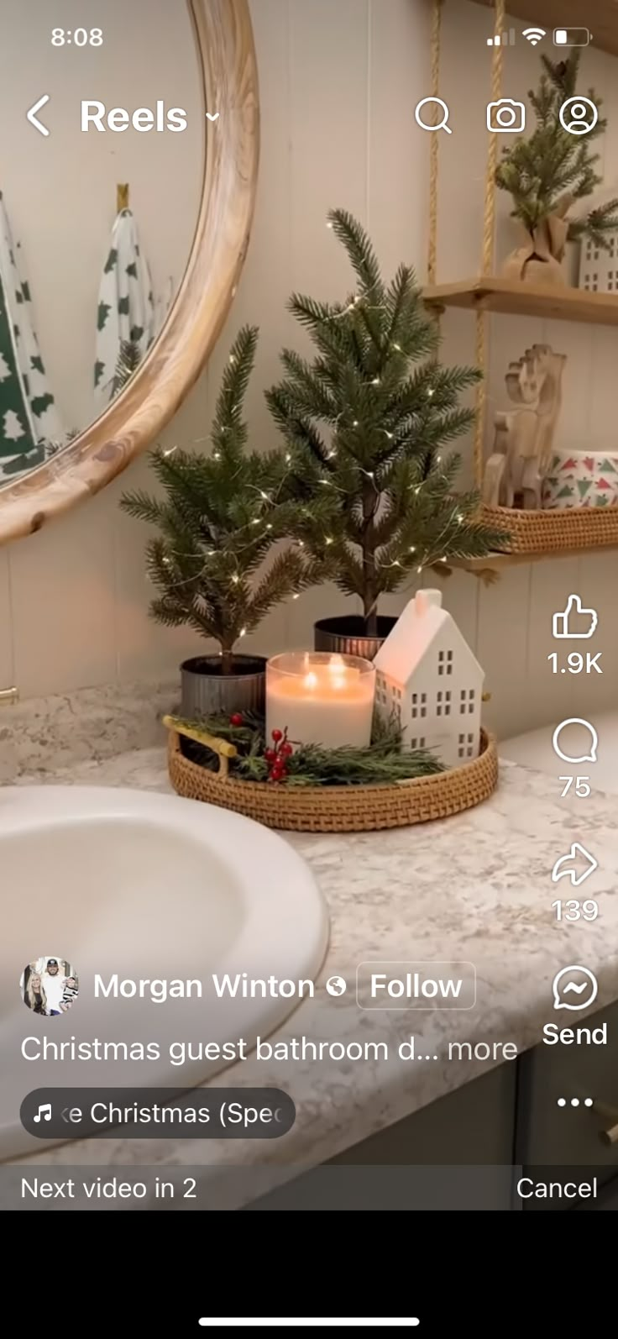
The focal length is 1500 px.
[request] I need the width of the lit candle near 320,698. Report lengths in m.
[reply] It measures about 0.10 meters.
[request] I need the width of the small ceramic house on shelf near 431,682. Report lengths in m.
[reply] It measures about 0.10 meters.
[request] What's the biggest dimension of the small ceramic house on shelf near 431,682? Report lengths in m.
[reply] It comes to about 0.16 meters.
